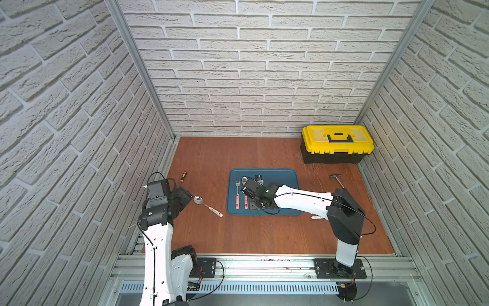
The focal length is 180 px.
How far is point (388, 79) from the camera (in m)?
0.91
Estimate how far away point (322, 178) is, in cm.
104.5
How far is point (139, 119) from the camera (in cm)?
90.6
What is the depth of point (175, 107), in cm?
109.4
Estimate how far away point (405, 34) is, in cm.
77.8
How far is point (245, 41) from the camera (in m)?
0.82
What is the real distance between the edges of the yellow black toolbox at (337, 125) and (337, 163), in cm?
22.0
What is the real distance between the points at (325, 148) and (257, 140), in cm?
43.2
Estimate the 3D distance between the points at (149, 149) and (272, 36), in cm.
83.1
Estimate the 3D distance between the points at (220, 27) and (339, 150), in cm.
81.1
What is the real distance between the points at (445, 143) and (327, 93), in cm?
54.8
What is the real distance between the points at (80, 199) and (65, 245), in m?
0.13
